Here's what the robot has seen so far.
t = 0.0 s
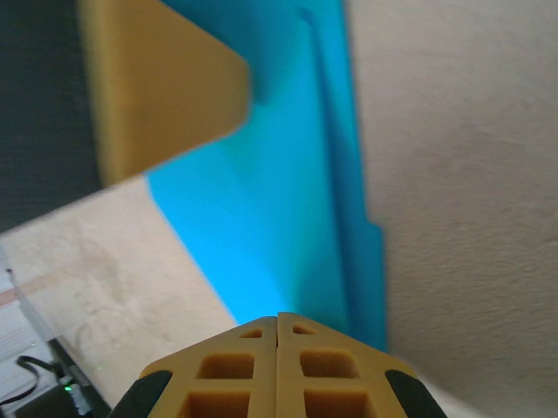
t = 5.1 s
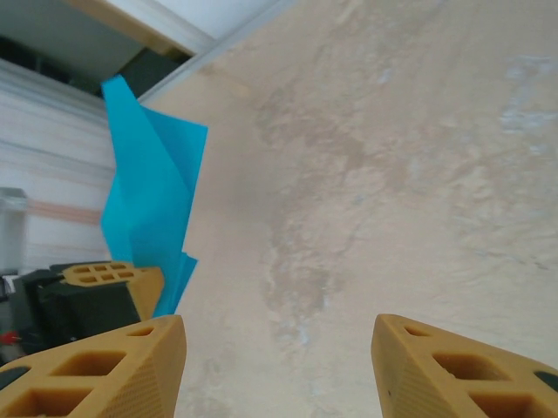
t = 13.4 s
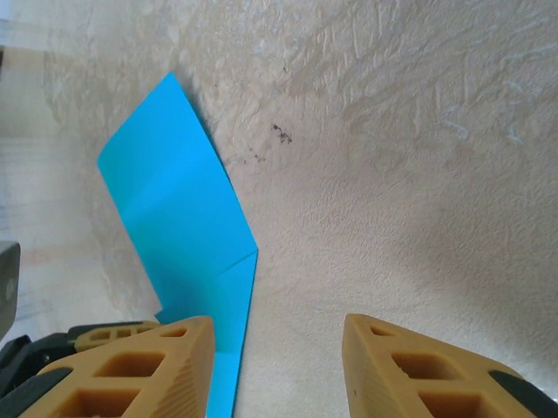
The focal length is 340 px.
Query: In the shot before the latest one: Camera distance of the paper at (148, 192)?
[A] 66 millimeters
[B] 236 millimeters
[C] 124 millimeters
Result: [B]
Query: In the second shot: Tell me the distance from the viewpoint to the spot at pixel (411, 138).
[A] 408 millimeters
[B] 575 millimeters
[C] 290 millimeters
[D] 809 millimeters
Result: [C]
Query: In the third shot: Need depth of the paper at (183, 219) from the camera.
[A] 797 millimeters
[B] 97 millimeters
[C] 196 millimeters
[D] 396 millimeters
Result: [C]
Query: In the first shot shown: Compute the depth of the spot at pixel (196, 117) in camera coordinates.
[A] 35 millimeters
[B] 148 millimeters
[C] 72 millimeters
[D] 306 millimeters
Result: [C]
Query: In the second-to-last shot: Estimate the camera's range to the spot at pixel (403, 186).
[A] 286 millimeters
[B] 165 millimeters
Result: [A]
